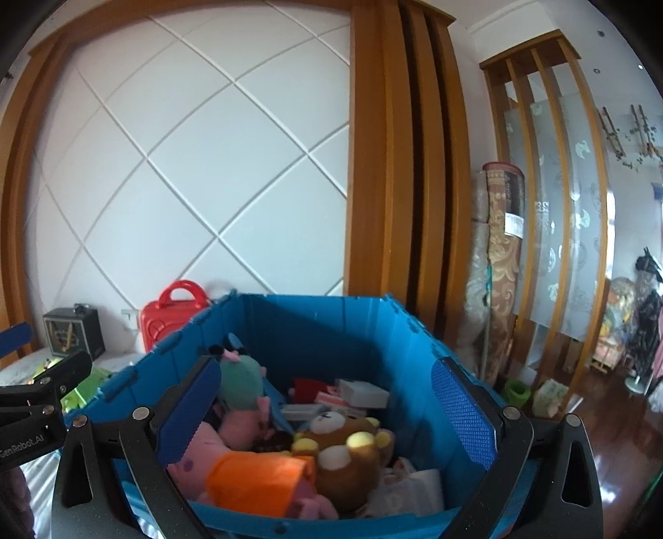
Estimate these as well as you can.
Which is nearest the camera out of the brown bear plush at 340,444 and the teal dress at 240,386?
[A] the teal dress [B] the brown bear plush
[B]
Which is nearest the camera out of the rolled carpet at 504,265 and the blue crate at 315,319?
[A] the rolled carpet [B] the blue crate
[B]
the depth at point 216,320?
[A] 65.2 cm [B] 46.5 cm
[B]
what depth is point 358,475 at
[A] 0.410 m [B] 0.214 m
[B]
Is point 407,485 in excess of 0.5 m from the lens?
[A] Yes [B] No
[B]
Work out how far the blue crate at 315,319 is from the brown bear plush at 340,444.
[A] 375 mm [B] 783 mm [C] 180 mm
[A]
